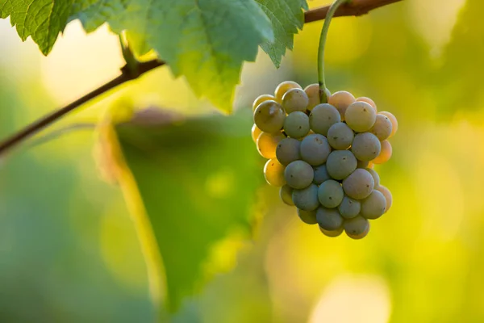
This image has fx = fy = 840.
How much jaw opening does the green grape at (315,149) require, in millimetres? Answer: 14 millimetres
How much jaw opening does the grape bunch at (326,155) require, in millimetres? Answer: 62 millimetres
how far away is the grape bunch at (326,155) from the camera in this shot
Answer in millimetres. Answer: 378 millimetres
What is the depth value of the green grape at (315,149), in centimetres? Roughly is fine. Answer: 37 centimetres
